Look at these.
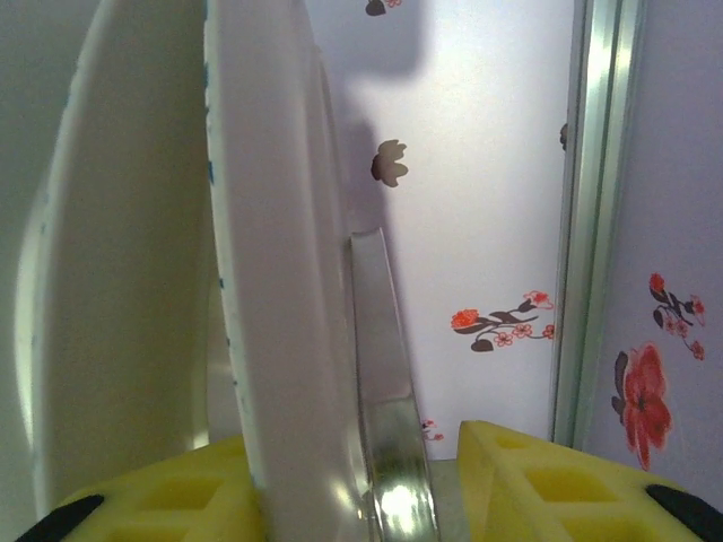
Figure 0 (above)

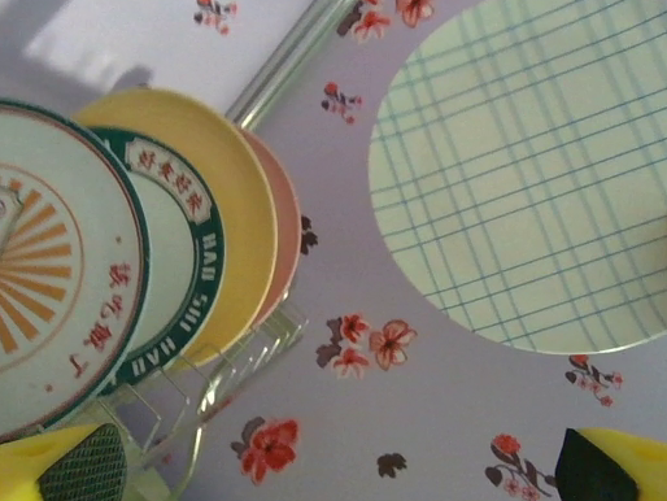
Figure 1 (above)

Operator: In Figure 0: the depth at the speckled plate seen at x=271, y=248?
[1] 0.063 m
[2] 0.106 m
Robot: 1
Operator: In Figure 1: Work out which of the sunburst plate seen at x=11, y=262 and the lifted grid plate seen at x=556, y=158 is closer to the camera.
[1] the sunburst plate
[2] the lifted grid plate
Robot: 1
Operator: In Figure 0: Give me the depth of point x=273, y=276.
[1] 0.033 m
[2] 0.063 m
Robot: 2
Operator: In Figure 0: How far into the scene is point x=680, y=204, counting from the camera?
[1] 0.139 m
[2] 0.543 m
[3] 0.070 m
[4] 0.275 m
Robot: 4
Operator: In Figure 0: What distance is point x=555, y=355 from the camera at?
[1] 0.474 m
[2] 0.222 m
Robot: 1
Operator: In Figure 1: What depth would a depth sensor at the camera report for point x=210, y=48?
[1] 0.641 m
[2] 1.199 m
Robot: 1
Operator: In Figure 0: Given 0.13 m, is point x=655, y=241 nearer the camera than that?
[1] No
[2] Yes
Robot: 1
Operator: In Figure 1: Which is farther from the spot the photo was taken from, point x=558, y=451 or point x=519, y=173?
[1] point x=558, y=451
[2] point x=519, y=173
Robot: 1
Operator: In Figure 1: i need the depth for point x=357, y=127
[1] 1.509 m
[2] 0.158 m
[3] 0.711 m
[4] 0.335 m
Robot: 3
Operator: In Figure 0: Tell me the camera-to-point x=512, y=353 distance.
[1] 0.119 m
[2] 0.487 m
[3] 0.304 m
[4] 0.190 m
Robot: 2
